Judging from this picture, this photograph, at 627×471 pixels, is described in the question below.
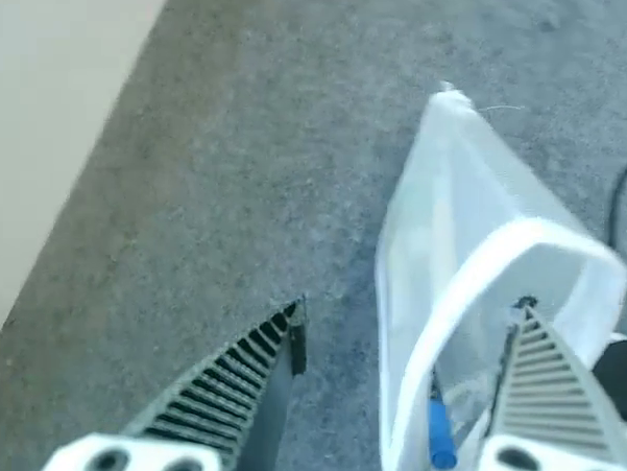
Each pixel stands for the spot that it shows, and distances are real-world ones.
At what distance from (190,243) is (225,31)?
21.0 cm

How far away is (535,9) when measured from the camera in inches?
14.14

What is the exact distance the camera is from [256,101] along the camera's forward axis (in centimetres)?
42.2

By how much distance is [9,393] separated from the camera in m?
0.435

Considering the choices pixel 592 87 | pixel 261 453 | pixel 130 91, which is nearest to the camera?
pixel 261 453

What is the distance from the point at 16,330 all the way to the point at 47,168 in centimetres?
16.1

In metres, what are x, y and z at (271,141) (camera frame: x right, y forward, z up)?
(-0.036, 0.405, 0.081)

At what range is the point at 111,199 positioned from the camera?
45.1 cm

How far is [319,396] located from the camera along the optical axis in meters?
0.337

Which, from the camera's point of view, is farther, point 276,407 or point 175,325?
point 175,325

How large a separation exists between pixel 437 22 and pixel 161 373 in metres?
0.363

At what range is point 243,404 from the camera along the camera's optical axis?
93mm

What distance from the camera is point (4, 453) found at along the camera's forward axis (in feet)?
1.379

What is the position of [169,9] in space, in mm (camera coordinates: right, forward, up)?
(-149, 490, 233)

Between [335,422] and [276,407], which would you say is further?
[335,422]

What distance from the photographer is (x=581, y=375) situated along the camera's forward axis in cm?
9.0

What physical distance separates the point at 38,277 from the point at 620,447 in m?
0.496
